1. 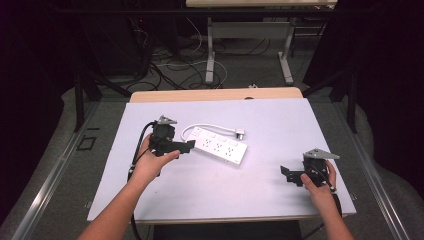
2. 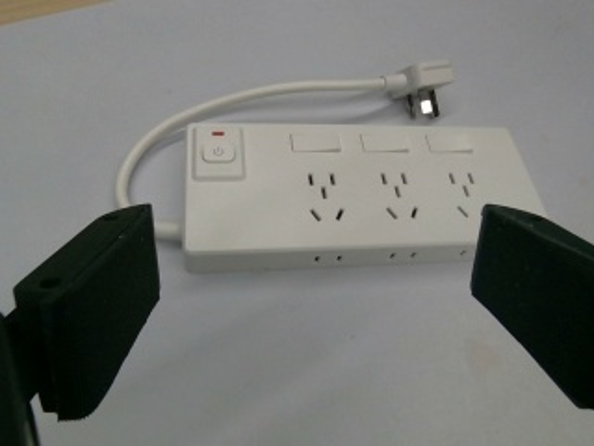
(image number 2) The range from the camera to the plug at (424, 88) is 284 mm.
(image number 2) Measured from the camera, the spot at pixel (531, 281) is 85 mm away.
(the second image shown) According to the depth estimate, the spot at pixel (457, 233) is 226 mm from the camera.
